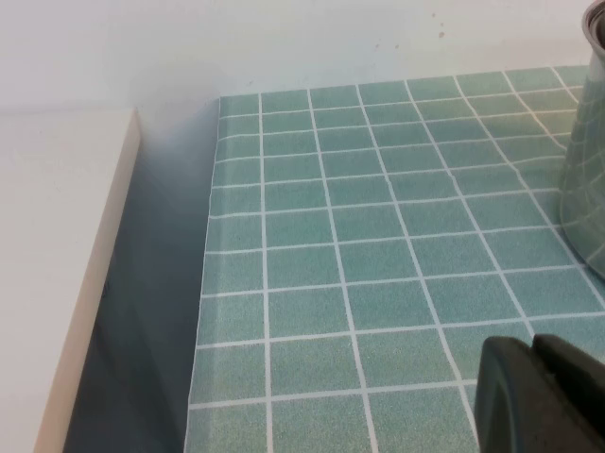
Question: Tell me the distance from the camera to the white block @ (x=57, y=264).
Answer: 40.6 centimetres.

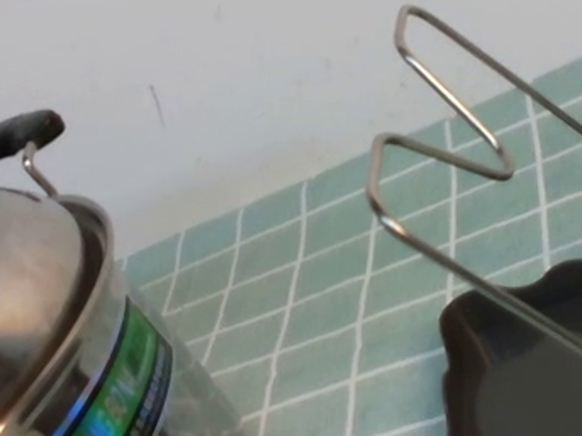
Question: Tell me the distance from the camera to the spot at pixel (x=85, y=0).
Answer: 59.6 centimetres.

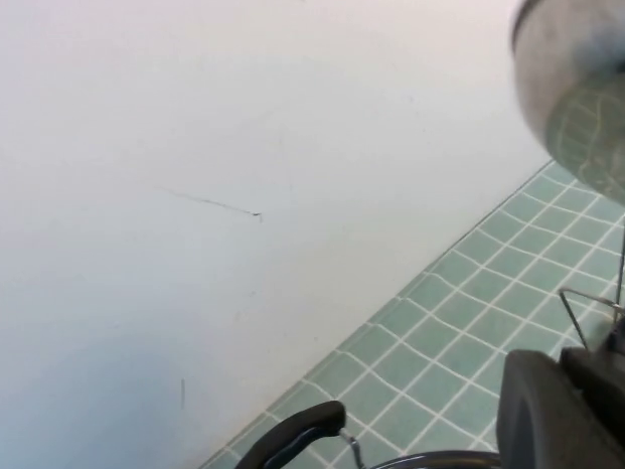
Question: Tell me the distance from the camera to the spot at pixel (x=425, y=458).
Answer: 37.2 centimetres.

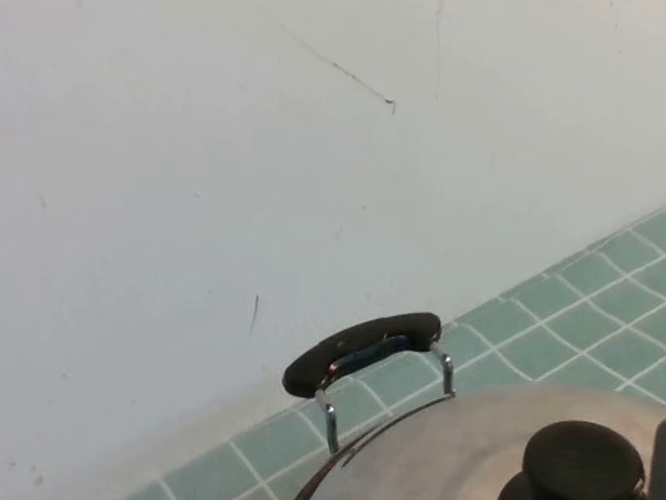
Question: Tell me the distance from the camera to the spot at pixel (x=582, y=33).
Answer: 64.6 centimetres.

